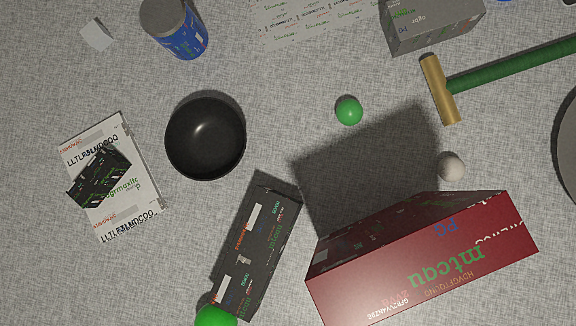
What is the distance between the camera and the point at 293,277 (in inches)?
24.39

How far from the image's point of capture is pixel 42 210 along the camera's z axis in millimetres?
681

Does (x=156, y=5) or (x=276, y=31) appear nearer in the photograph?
(x=156, y=5)

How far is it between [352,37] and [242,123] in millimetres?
236

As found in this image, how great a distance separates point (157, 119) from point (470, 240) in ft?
1.758

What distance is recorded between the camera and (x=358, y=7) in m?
0.641

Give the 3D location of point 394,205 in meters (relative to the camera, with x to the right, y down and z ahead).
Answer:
(0.164, 0.065, 0.591)

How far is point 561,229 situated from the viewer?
0.578m

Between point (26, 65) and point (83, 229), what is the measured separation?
32.3 centimetres

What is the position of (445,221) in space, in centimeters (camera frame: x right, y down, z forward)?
(12.9, 4.8, 31.4)

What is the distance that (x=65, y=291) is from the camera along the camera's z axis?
664mm

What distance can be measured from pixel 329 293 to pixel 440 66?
429 millimetres

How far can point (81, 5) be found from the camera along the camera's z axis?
2.306 ft

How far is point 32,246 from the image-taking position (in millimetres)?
678

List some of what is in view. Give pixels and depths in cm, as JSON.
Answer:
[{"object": "hammer", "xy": [485, 75], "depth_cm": 58.3}, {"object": "ball", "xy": [349, 112], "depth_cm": 58.7}, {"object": "box", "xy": [98, 178], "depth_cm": 61.3}]

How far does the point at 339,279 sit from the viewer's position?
321 millimetres

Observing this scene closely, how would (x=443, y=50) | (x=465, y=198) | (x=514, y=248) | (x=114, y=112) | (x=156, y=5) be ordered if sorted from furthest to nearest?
1. (x=114, y=112)
2. (x=443, y=50)
3. (x=156, y=5)
4. (x=465, y=198)
5. (x=514, y=248)

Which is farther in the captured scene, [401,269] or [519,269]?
[519,269]
